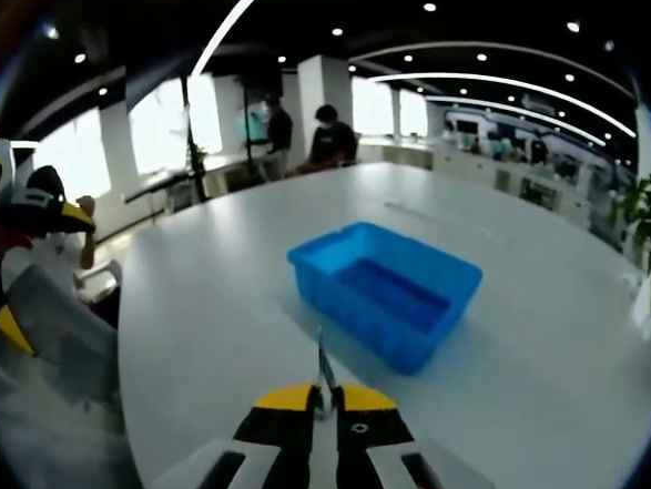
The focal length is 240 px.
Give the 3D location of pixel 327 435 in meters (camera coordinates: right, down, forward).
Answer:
(0.002, 0.132, 0.124)

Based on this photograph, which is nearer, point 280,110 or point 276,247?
point 276,247

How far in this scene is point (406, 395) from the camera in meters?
0.148

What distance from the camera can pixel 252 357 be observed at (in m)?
0.188

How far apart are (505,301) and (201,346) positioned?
14.13 inches

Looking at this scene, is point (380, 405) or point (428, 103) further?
point (428, 103)

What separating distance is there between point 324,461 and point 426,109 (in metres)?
7.022

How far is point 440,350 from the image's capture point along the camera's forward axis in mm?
182

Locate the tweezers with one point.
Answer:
(323, 368)

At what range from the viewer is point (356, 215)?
0.484m

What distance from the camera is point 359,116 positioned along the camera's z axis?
468.0 centimetres

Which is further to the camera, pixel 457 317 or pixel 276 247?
pixel 276 247

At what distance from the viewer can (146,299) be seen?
0.859 feet

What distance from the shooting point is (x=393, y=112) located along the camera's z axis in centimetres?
514.7

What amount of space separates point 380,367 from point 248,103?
2.037 m

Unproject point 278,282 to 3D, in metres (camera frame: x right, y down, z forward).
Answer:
(-0.059, 0.047, 0.292)

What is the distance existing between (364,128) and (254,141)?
3873 millimetres

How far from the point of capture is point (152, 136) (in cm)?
291.7

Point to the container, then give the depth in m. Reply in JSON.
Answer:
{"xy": [388, 284], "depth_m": 0.271}
